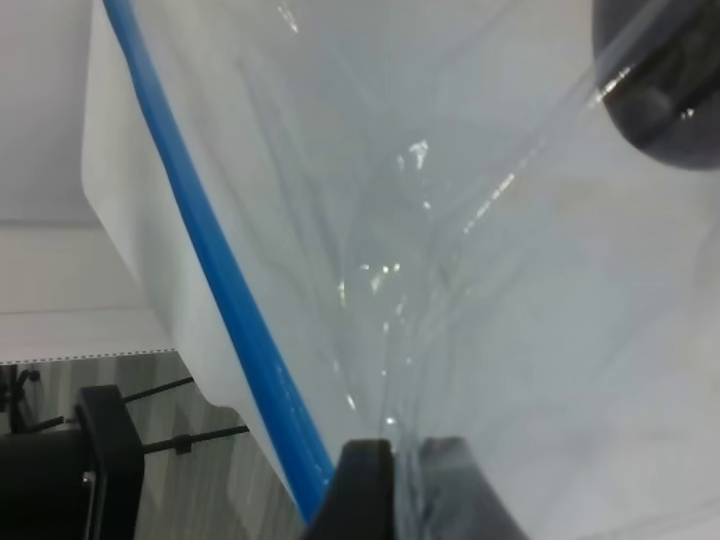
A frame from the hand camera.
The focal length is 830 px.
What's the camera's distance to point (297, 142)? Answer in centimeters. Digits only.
44.9

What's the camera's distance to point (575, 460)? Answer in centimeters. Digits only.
27.6

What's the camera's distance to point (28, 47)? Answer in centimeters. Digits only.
88.8

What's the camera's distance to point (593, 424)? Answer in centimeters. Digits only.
27.1

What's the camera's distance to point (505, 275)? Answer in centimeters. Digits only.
30.9

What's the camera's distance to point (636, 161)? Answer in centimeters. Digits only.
26.7

